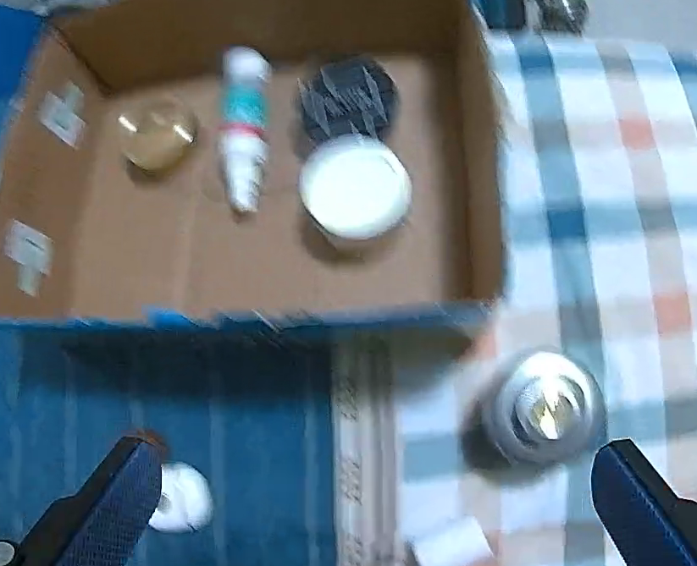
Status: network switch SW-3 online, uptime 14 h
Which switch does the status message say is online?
SW-3
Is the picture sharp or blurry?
It's rather blurry.
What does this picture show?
A gripper hovers over an open cardboard box holding a few small items, with a round silvery object on a checked cloth beside it and a blue striped fabric in front.
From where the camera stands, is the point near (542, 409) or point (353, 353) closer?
The closer one is the point near (542, 409).
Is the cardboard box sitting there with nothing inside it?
No, it has several items in it.
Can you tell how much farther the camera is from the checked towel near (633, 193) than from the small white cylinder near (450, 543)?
Estimated 64 millimetres.
